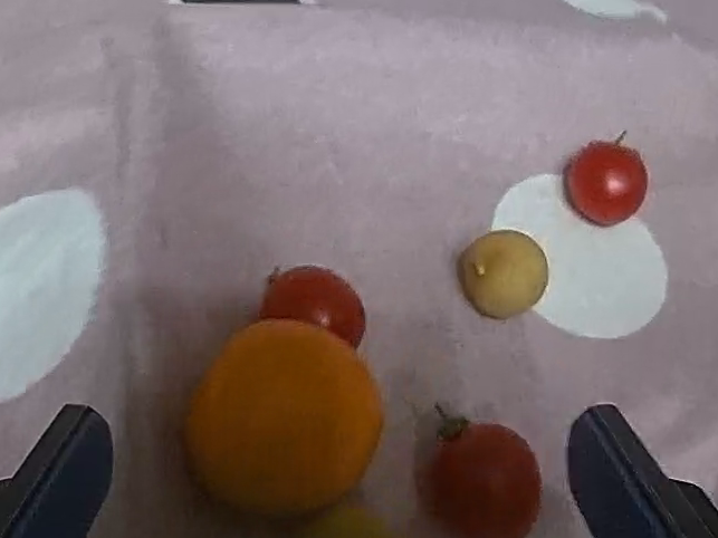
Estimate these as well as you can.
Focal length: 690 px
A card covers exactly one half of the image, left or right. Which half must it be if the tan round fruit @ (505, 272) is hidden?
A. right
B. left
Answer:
A
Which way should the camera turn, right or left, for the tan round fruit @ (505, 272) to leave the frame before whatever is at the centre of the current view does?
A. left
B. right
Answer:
A
